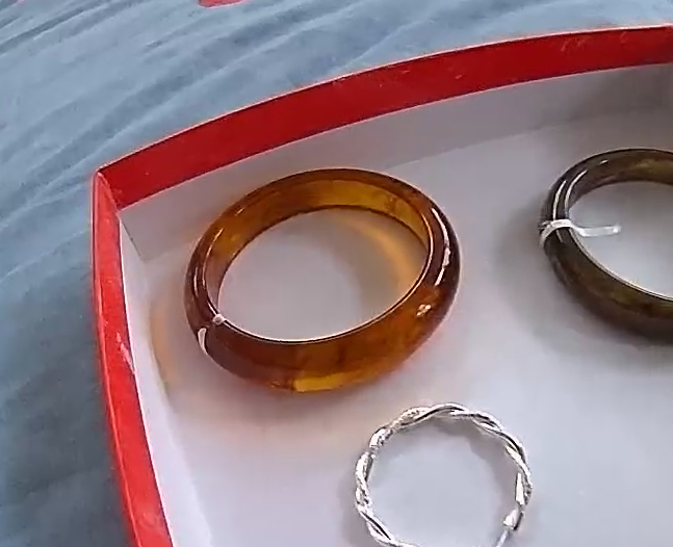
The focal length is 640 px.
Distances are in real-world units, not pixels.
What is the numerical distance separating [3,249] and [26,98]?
0.540 ft

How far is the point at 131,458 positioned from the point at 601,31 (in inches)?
7.44

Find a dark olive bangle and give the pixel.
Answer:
(662,323)

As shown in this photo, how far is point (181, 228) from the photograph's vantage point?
0.196 metres

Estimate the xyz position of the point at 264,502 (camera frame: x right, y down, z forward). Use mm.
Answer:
(-18, 51, 139)

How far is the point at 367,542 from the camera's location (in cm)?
12.8

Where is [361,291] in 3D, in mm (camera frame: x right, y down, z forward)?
(7, 5, 177)

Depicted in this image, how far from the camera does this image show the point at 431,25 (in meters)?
0.293

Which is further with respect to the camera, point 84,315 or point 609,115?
point 609,115

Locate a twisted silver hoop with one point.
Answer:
[447, 413]

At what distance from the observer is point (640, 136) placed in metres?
0.206

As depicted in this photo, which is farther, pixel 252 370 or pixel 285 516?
pixel 252 370

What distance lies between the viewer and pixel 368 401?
0.502 feet

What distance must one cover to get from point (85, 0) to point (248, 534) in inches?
19.71

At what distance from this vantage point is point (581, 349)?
152mm

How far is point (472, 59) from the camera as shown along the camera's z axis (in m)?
0.194

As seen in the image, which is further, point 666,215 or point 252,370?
point 666,215

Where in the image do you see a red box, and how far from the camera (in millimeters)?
(399, 81), 193 millimeters

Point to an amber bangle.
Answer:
(318, 363)

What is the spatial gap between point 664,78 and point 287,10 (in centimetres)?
21.2

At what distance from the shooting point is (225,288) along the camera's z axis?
7.38 inches
